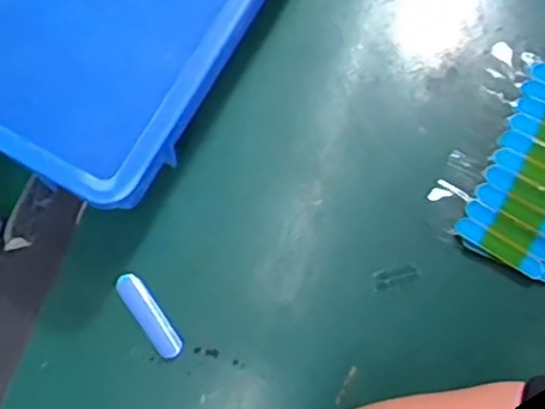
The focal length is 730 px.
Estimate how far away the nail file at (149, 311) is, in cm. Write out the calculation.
Opposite edges: (122, 275), (177, 356)
True span ≈ 6.4 cm
Span in pixels = √((177 - 122)² + (356 - 275)²) = 98 px
Depth = focal length · true span / span in pixels = 730 · 6.4 / 98 = 47.7 cm
